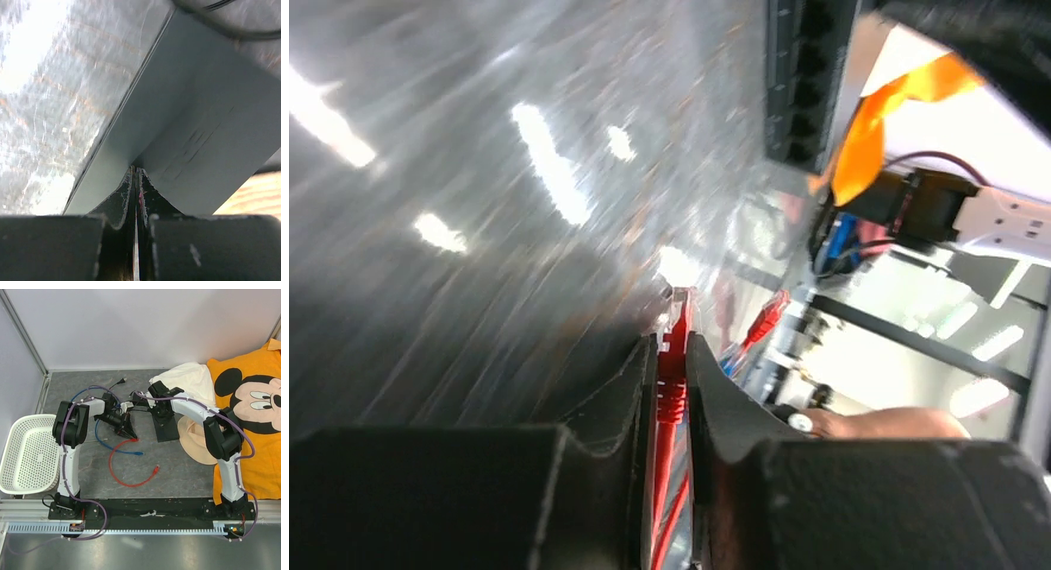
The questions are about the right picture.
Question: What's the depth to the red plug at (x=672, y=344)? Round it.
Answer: About 14 cm from the camera.

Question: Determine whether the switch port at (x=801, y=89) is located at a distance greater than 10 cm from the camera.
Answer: yes

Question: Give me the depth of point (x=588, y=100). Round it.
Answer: Around 8 cm.

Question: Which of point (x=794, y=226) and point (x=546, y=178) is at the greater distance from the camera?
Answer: I think point (x=794, y=226).

